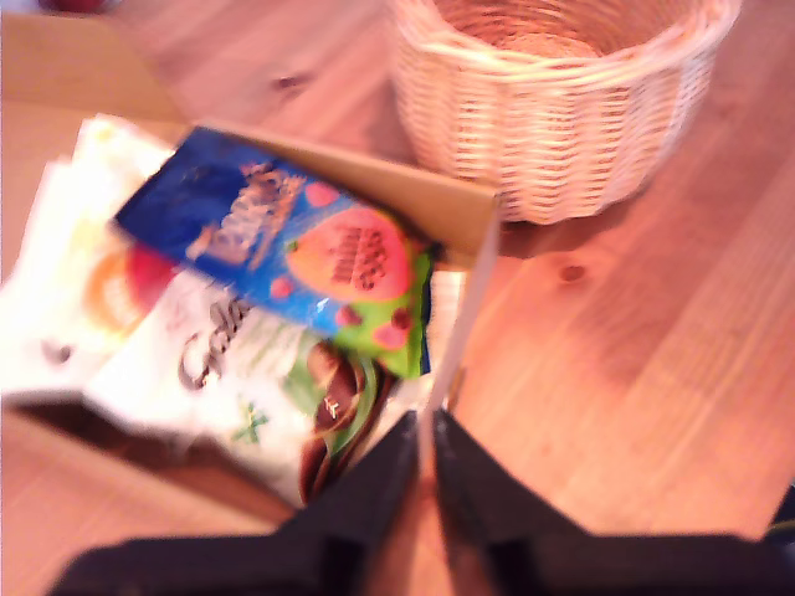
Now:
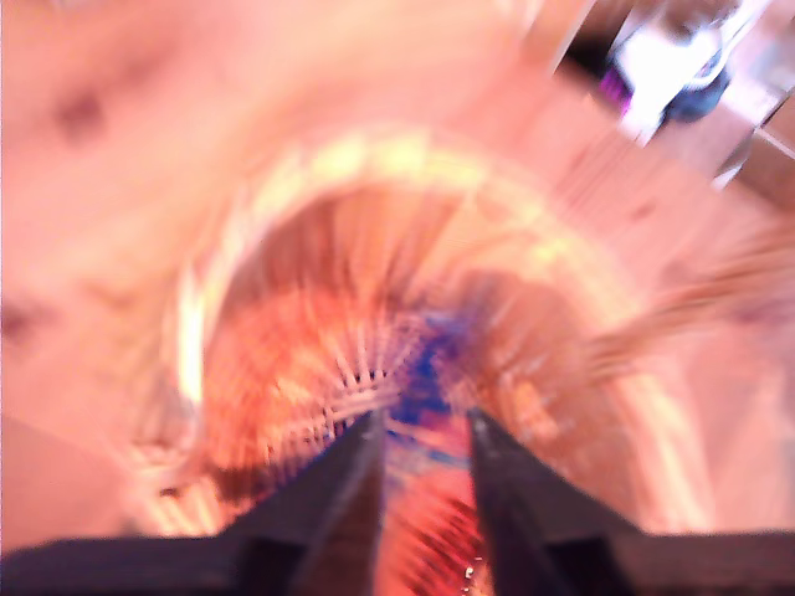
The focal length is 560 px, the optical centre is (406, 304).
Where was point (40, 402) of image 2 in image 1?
[311, 124]
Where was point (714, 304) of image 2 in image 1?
out of view
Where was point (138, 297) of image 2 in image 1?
[356, 62]
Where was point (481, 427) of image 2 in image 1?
on the gripper
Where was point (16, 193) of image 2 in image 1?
[264, 19]
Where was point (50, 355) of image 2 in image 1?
[310, 100]
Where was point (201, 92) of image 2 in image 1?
out of view
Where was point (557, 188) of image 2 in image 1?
out of view
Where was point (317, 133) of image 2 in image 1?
out of view
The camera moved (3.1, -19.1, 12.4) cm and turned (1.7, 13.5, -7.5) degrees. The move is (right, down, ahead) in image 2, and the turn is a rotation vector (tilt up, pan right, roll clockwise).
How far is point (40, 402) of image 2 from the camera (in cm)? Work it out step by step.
Match in image 1: (311, 124)
Lens distortion: small
Corrected for the turn = (311, 124) rotated by (-1.7, -13.5, 7.5) degrees = (194, 111)
Shift in y = 111 - 402 = -291 px
Pixels from centre = 111 - 304 = -193 px
Depth = (focal length × move down - pixels from centre × move ahead) / shift = (560 × (-19.1) - (-193) × 12.4) / (-291) = (-10696 - (-2393.2)) / (-291) = -8302.8 / (-291) = 28.5 cm
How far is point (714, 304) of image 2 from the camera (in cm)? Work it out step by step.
Match in image 1: out of view, so can't triangulate
Depth ≈ 40.0 cm
